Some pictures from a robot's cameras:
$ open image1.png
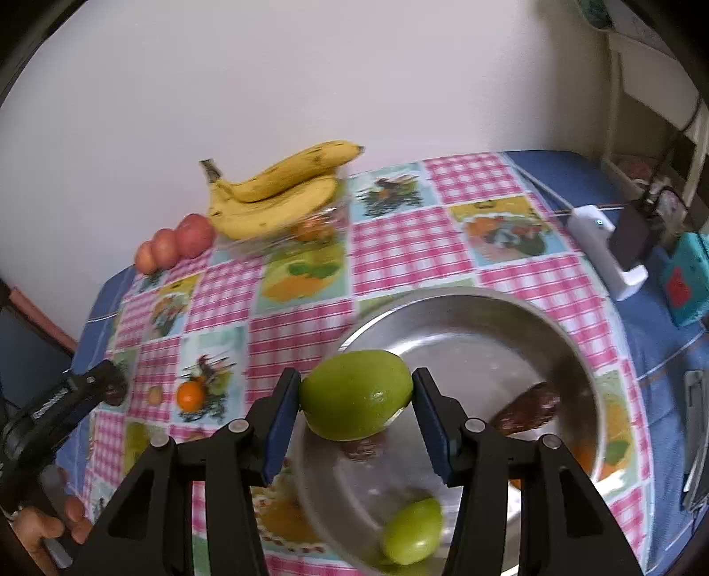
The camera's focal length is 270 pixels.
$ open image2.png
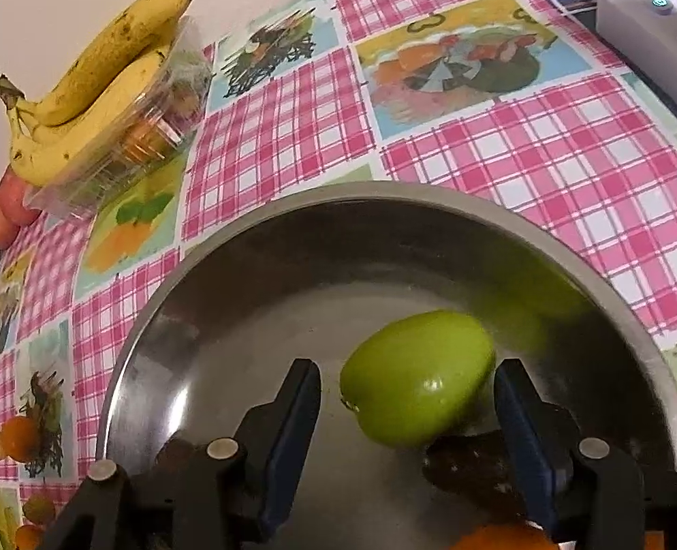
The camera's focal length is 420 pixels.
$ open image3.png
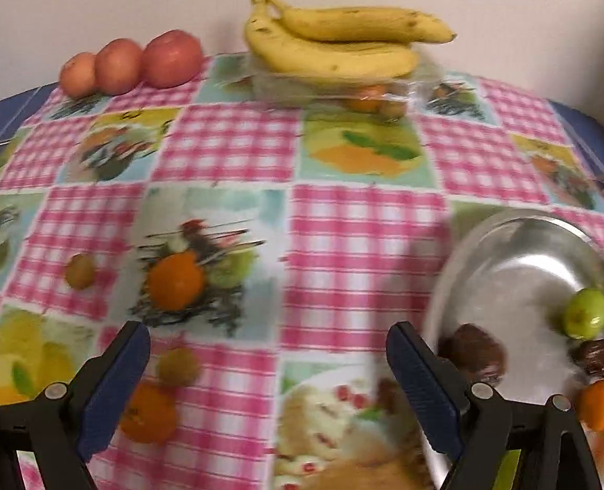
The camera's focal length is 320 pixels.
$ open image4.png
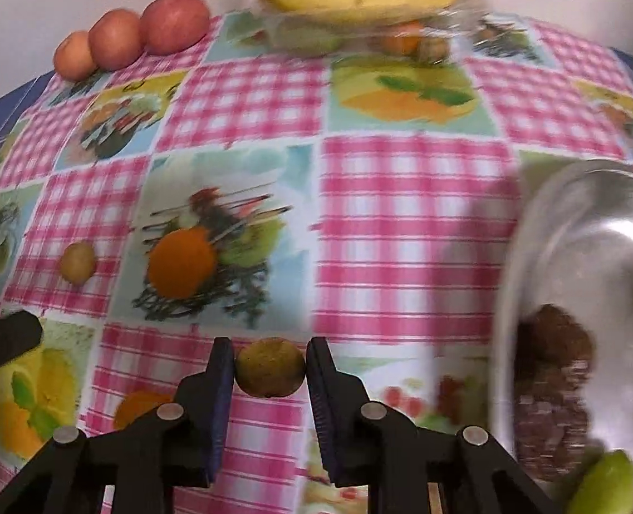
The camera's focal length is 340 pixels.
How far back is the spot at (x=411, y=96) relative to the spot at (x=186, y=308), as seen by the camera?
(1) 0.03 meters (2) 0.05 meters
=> 2
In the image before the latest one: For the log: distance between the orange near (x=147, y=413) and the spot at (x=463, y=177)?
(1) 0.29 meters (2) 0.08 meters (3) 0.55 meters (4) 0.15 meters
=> 1
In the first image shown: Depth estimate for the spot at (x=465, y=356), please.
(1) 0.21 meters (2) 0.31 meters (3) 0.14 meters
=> 1
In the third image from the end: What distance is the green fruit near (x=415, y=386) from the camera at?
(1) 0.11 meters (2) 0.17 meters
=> 1
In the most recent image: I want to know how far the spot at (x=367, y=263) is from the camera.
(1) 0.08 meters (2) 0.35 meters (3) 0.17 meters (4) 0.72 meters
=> 3
